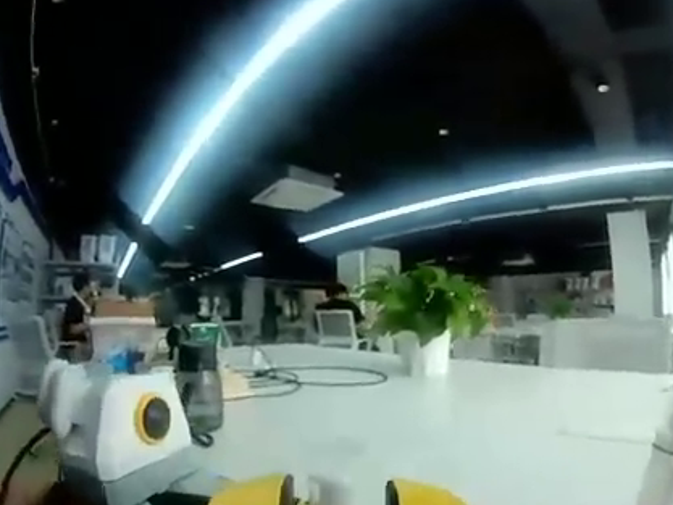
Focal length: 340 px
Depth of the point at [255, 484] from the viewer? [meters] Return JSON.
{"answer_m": 0.08}
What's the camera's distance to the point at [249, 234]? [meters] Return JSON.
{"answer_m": 5.62}
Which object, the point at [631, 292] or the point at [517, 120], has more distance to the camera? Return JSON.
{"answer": "point at [631, 292]"}
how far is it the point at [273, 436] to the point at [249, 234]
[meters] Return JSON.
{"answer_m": 5.40}
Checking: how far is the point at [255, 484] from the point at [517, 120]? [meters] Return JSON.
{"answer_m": 3.39}
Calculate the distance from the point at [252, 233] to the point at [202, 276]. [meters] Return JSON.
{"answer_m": 1.23}
